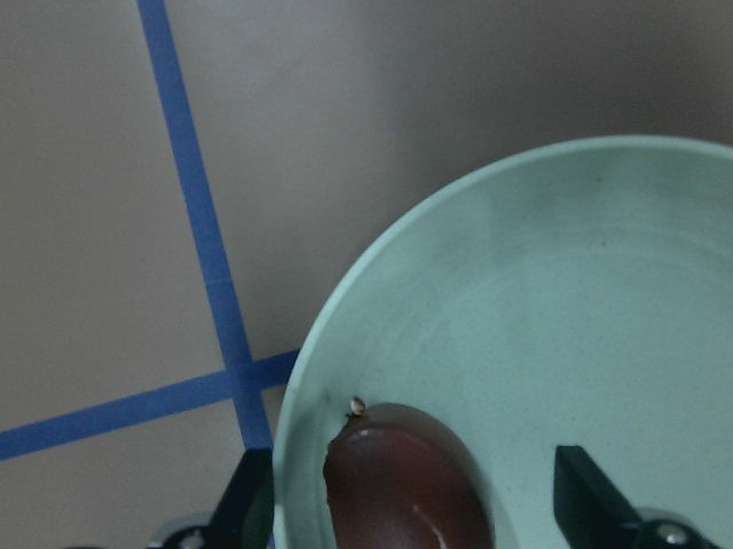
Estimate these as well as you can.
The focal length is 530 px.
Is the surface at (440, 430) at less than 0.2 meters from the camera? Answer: Yes.
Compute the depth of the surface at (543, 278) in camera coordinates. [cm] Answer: 16.9 centimeters.
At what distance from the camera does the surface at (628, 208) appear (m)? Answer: 0.162 meters.
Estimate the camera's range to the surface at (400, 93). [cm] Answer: 18.3 centimeters.
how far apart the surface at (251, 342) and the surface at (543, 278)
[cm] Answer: 9.9 centimeters.
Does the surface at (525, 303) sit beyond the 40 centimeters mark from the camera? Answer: No.
